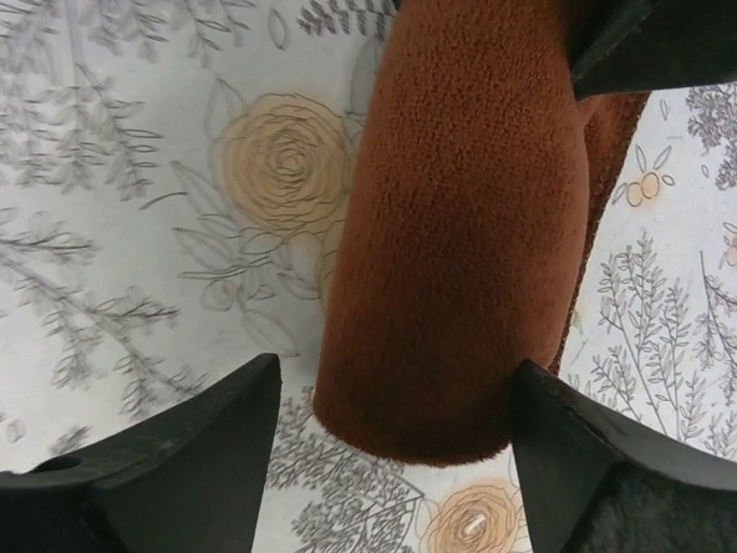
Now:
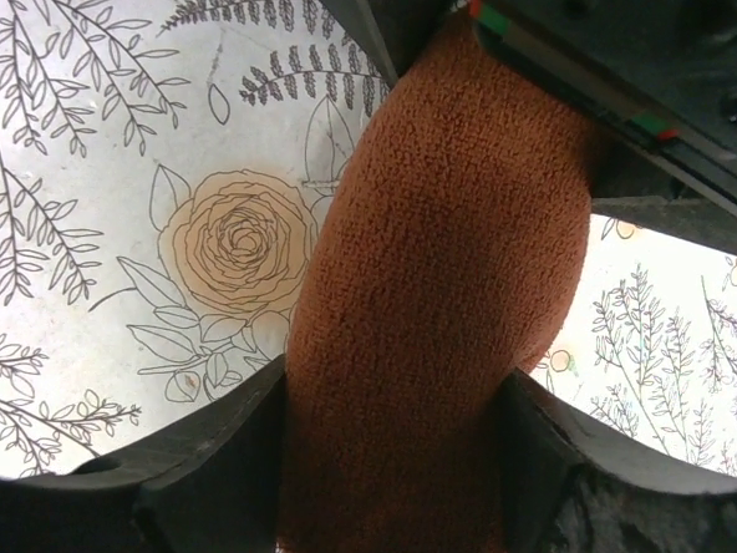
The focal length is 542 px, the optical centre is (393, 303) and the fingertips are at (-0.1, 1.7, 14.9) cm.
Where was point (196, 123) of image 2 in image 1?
[256, 45]
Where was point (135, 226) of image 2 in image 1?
[191, 133]
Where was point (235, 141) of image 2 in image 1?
[290, 66]
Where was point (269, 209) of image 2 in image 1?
[314, 134]
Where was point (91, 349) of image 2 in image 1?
[139, 246]
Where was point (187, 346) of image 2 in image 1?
[226, 256]
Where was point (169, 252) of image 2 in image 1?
[220, 163]
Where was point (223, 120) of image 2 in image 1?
[280, 45]
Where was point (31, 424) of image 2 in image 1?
[74, 313]
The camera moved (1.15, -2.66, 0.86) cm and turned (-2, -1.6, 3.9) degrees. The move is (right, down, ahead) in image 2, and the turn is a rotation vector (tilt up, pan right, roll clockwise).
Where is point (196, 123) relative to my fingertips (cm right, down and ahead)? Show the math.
Match in image 1: (256, 45)
Lens distortion: small
Without the rotation = (256, 45) rotated by (2, 1.6, -3.9) degrees = (252, 33)
Shift in y = 33 - 123 = -90 px
Pixels from centre = 33 - 303 = -270 px
Depth = (focal length * move down - pixels from centre * move ahead) / shift = (542 * (-2.66) - (-270) * 0.86) / (-90) = (-1441.72 - (-232.2)) / (-90) = -1209.52 / (-90) = 13.4 cm
Right of the camera = (x - centre x) * depth / focal length = (196 - 393) * 13.4 / 542 = -4.9 cm
Down from the camera = (y - centre y) * depth / focal length = (123 - 303) * 13.4 / 542 = -4.5 cm
Offset = (right, down, depth) - fingertips = (-4.9, -4.5, 13.4) - (-0.1, 1.7, 14.9) = (-4.8, -6.2, -1.5) cm
Between the fingers? no
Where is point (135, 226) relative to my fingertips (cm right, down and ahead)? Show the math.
Match in image 1: (191, 133)
Lens distortion: small
Without the rotation = (191, 133) rotated by (2, 1.6, -3.9) degrees = (194, 128)
Shift in y = 128 - 226 = -98 px
Pixels from centre = 128 - 303 = -175 px
Depth = (focal length * move down - pixels from centre * move ahead) / shift = (542 * (-2.66) - (-175) * 0.86) / (-98) = (-1441.72 - (-150.5)) / (-98) = -1291.22 / (-98) = 13.2 cm
Right of the camera = (x - centre x) * depth / focal length = (135 - 393) * 13.2 / 542 = -6.3 cm
Down from the camera = (y - centre y) * depth / focal length = (226 - 303) * 13.2 / 542 = -1.9 cm
Offset = (right, down, depth) - fingertips = (-6.3, -1.9, 13.2) - (-0.1, 1.7, 14.9) = (-6.2, -3.6, -1.7) cm
Between the fingers? no
